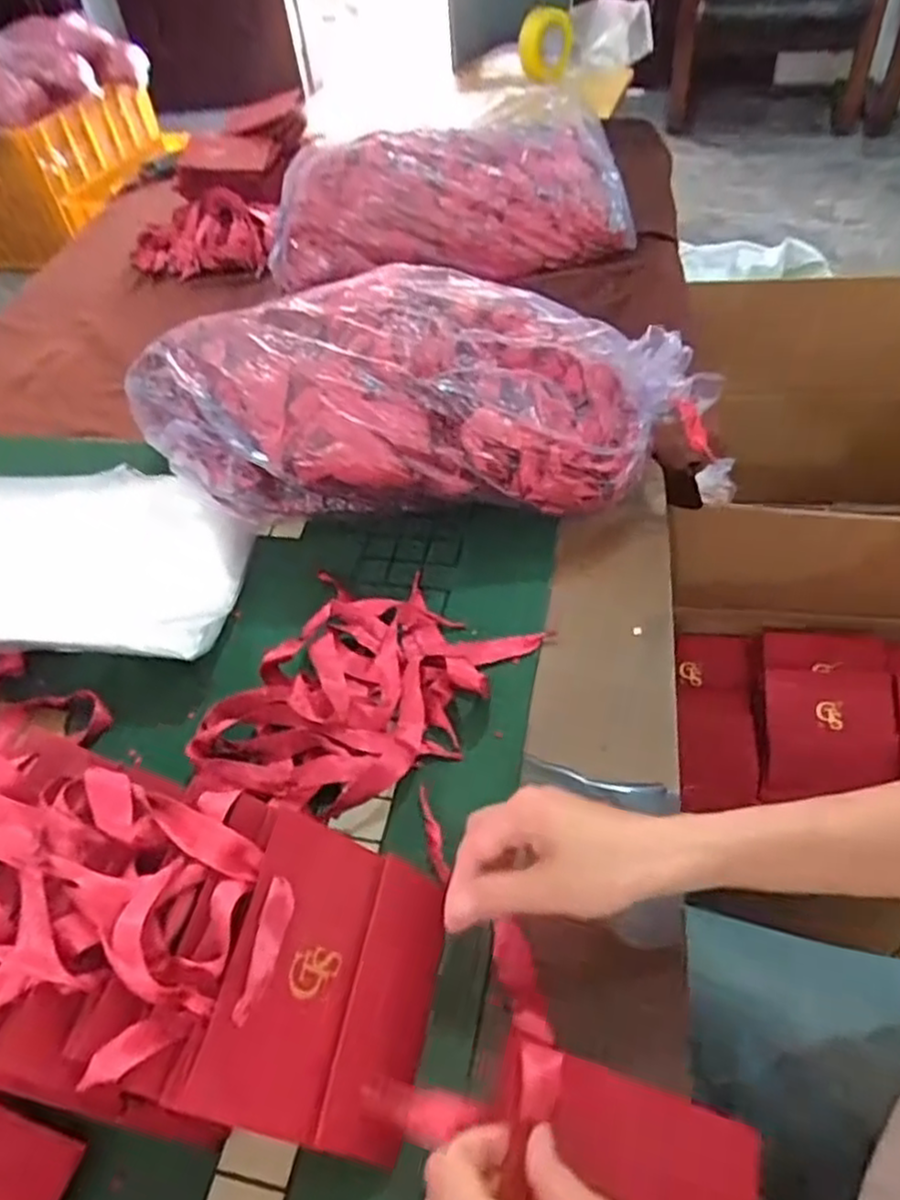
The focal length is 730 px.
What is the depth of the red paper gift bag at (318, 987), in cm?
37.8
